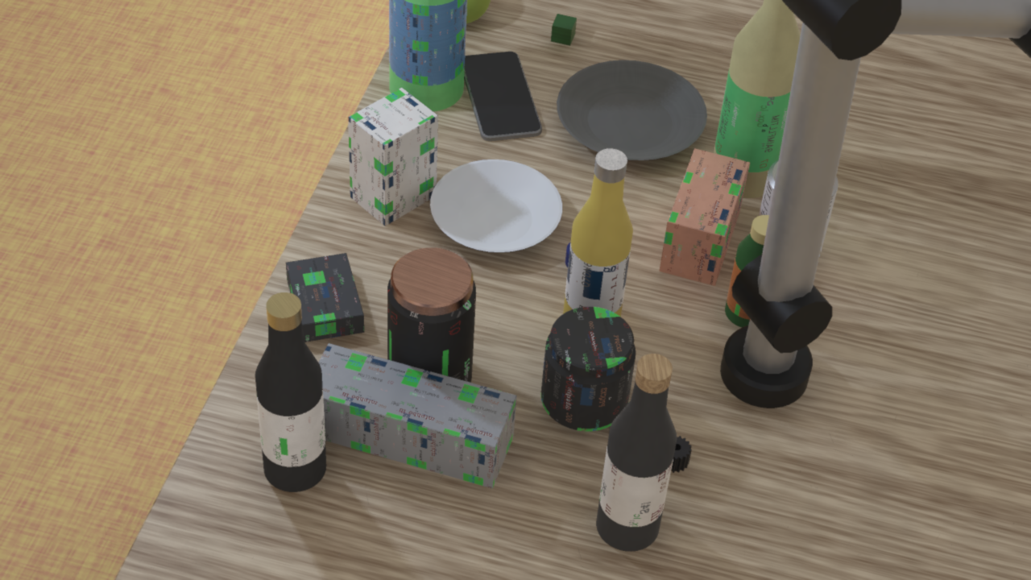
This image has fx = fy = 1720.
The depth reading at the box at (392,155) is 1.81 m.
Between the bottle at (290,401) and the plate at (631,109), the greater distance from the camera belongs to the plate.
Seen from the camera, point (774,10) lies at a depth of 1.77 m.
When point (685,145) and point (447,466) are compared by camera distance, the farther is point (685,145).
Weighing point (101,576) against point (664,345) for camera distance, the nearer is point (664,345).
